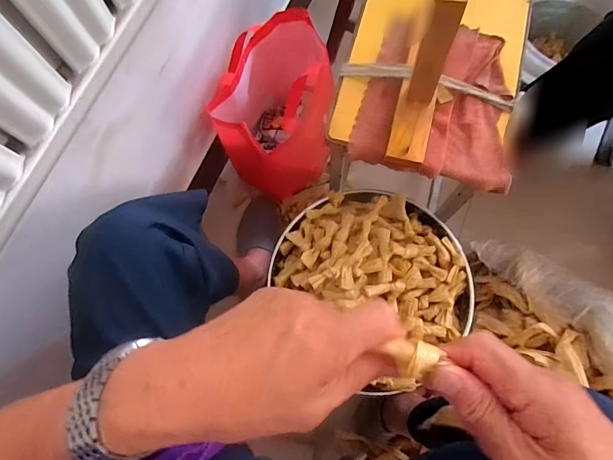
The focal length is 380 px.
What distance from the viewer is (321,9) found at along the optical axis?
3.529 ft

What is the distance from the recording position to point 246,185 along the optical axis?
922 millimetres

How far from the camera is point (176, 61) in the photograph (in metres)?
0.648

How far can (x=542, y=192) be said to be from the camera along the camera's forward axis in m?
1.013

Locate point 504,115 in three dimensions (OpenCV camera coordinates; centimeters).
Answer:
(26.0, -15.0, 50.2)

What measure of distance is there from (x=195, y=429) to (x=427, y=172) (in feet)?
1.310

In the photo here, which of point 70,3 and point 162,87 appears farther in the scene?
point 162,87

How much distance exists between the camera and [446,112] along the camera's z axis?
0.504 m

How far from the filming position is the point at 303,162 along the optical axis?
2.622ft

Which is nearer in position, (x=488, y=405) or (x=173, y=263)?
(x=488, y=405)

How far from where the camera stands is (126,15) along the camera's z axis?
462mm

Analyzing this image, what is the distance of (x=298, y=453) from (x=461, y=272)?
1.534 feet

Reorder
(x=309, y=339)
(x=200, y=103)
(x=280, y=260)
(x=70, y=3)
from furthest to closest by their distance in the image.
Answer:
(x=200, y=103) > (x=280, y=260) > (x=70, y=3) > (x=309, y=339)

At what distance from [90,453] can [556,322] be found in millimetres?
719

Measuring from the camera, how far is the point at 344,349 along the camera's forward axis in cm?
20.2

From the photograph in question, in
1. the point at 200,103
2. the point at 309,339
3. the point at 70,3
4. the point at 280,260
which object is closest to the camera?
the point at 309,339

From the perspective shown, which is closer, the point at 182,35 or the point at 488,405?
the point at 488,405

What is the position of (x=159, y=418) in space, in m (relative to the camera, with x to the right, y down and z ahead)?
(-0.071, 0.090, 0.185)

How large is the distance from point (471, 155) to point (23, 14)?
1.670 feet

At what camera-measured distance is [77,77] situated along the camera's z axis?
436mm

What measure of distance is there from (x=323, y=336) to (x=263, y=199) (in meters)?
0.728

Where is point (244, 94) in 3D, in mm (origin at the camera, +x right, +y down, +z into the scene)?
(-123, -269, 757)

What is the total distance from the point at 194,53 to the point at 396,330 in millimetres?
652
